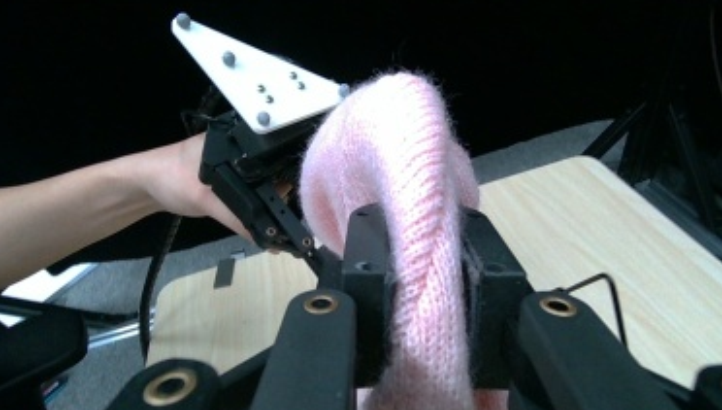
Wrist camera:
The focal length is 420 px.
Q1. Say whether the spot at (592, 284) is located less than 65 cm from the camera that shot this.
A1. yes

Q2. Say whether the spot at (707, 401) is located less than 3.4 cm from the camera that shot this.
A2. no

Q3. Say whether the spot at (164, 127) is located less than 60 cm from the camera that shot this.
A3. no

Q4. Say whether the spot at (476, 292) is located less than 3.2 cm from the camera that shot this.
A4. no

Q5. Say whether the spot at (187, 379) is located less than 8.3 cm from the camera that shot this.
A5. yes

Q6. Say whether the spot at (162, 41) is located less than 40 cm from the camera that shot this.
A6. no

